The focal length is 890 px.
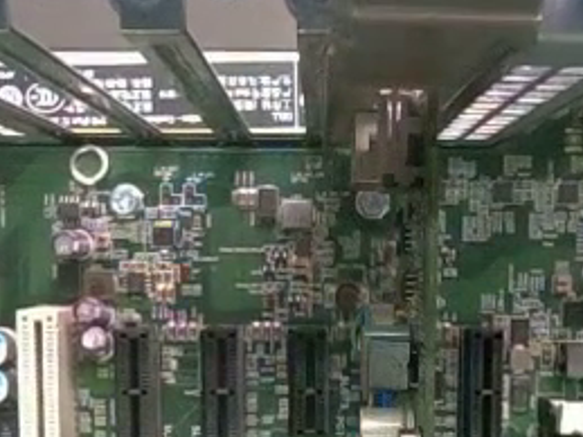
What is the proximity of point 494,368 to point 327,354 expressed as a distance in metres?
0.040

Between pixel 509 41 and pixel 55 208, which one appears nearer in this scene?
pixel 509 41

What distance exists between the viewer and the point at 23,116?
0.178 m

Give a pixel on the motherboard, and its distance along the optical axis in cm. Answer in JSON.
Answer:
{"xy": [223, 228], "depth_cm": 21.3}

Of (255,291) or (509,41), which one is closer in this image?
(509,41)

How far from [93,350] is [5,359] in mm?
22

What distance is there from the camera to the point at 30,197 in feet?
0.705

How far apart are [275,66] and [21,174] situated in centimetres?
10.1

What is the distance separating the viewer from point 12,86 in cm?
15.0

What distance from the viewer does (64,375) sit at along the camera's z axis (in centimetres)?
20.3

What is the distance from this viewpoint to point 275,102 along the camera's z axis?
0.166 meters

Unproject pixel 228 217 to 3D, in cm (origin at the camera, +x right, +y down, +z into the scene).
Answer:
(-1.5, 0.0, 21.4)

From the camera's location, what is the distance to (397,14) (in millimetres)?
104

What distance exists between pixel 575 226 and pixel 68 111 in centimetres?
11.8

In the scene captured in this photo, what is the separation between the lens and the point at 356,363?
21.0cm

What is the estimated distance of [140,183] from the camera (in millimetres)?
214

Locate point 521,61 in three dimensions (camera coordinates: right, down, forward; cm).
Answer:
(3.0, -2.0, 11.6)
